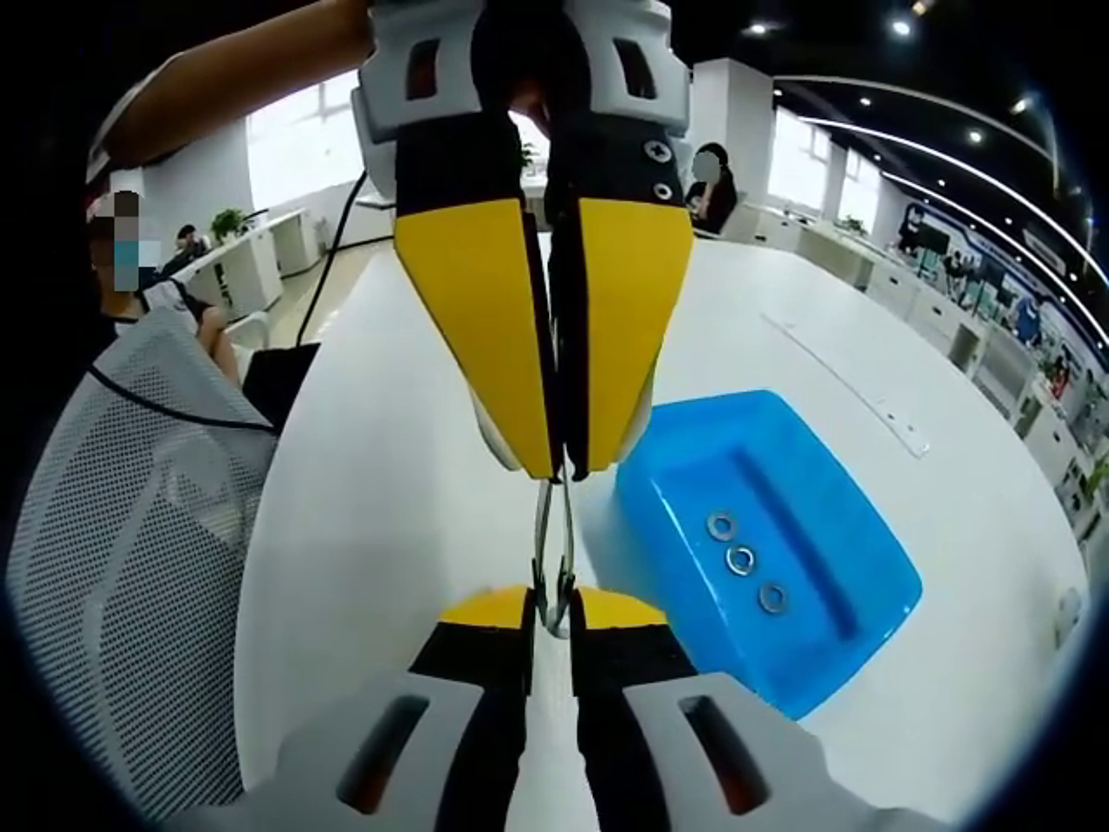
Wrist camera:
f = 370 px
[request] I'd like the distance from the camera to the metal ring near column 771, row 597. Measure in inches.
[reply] The depth is 6.2 inches.
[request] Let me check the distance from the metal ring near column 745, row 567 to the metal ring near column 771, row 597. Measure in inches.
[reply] Somewhere around 0.9 inches.
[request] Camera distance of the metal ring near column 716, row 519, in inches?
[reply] It's 7.8 inches away.
